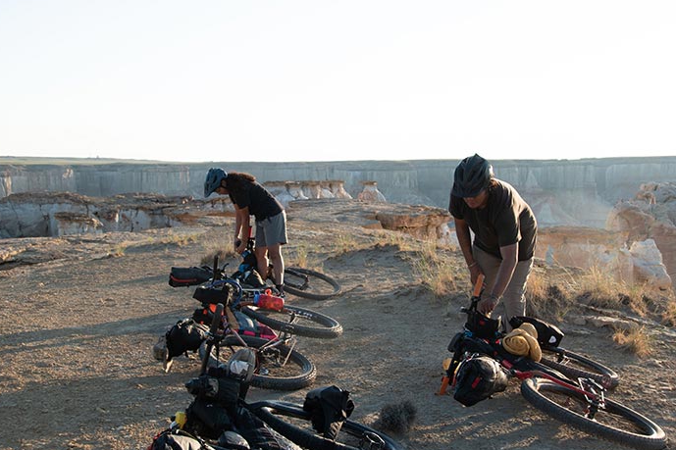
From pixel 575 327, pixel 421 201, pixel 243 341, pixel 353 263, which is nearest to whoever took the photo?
pixel 243 341

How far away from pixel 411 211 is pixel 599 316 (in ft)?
57.4

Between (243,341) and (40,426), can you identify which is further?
(243,341)

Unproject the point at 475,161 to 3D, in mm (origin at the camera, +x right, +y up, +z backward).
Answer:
(994, 461, -4244)

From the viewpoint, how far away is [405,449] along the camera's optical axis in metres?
3.46

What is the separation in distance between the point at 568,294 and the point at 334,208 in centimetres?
2000

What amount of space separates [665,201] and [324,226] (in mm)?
19651

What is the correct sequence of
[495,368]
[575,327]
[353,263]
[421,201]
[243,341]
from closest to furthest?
[495,368] < [243,341] < [575,327] < [353,263] < [421,201]

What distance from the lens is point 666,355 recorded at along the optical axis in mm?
5398

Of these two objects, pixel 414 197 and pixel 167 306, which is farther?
pixel 414 197

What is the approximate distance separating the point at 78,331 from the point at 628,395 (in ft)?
18.6

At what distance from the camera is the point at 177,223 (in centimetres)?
2950

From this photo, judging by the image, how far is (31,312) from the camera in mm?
7977

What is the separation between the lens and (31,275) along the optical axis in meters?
11.2

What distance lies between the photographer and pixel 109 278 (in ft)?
34.2

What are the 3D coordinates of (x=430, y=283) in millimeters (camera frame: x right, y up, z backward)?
(1201, -765, -7671)

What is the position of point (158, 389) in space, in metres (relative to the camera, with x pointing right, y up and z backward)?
(-1.44, -1.32, -4.77)

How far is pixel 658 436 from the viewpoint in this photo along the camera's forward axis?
3657 millimetres

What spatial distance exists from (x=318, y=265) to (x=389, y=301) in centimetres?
328

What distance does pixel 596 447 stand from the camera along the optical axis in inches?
145

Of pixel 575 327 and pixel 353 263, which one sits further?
pixel 353 263

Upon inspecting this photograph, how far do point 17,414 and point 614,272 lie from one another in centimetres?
1375

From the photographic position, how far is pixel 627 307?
6.71 metres
